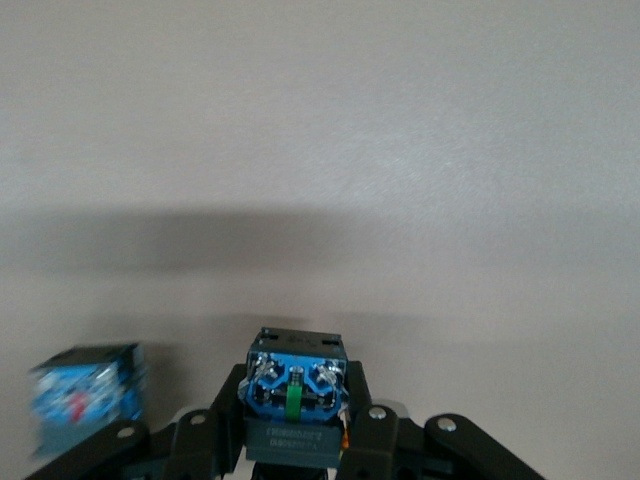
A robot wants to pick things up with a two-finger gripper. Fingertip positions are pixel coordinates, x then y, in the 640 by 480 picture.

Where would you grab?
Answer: [[21, 367], [168, 409]]

